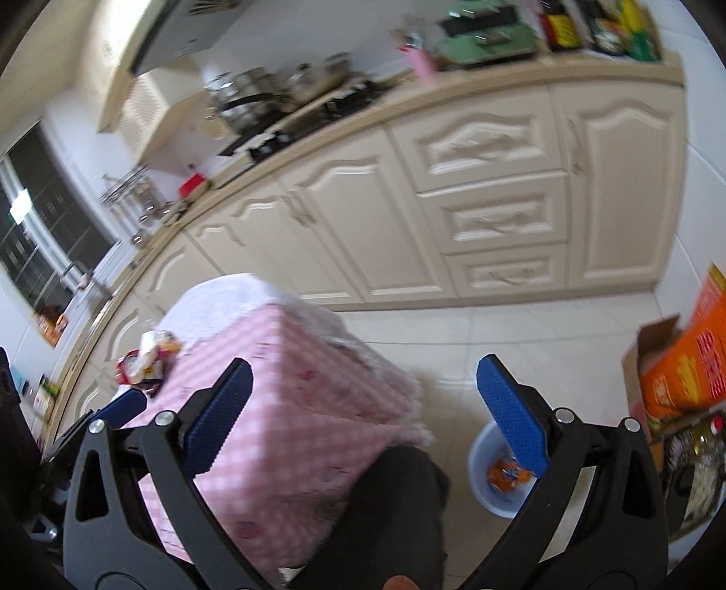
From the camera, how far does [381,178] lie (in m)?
0.730

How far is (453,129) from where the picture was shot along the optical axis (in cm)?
55.7

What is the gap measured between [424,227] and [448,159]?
0.239 meters

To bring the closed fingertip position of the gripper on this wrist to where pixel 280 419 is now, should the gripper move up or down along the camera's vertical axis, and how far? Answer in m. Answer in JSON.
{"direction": "down", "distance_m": 0.087}

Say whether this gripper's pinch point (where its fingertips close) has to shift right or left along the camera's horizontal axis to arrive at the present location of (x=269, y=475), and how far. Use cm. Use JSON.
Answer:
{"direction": "left", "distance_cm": 8.1}

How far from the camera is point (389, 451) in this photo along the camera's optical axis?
326 mm

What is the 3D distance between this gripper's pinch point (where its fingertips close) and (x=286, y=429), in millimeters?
147

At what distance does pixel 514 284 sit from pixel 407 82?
793 mm

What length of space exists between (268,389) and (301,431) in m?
0.050

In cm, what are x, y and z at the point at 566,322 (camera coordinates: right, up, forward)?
(70.7, -15.0, 79.4)

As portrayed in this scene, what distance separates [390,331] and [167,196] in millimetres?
1837

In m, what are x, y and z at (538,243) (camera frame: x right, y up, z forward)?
(0.506, 0.107, 0.700)

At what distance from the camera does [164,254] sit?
116.9 cm

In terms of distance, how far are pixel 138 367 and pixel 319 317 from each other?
12.50 inches

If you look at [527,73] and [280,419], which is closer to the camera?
[280,419]

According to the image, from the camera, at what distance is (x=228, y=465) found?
0.616 feet

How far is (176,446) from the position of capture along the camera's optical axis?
0.059 metres

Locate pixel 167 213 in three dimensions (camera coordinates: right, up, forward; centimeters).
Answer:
(-135.5, 45.5, 153.8)

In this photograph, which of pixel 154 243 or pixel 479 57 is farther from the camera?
pixel 154 243

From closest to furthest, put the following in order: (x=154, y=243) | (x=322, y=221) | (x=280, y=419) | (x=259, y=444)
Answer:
(x=259, y=444), (x=280, y=419), (x=322, y=221), (x=154, y=243)

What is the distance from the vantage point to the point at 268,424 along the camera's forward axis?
0.211 meters

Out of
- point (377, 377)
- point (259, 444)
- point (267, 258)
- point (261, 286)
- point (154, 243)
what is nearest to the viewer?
point (259, 444)

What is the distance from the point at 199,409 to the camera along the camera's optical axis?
7.3 centimetres

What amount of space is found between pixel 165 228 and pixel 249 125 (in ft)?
3.836

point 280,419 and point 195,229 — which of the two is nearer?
point 280,419

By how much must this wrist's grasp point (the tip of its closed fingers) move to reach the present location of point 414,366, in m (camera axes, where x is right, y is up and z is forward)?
(0.183, -0.285, 0.862)

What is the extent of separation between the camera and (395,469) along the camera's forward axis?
0.997 feet
